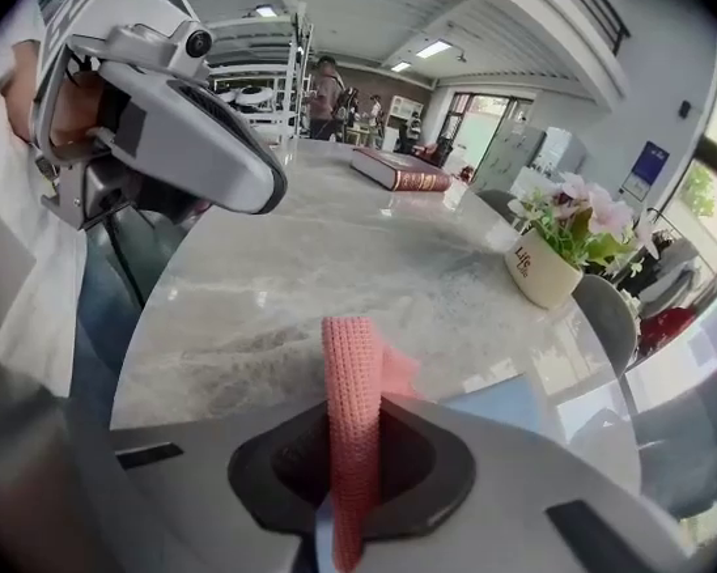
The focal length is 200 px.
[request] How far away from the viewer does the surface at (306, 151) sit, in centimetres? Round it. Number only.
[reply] 51
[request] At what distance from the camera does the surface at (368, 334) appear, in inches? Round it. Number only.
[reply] 3
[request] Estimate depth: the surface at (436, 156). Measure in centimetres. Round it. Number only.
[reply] 420
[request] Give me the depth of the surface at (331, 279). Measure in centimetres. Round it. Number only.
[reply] 19
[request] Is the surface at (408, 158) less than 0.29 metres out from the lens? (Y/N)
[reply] N
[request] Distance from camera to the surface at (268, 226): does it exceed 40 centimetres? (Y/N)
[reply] N
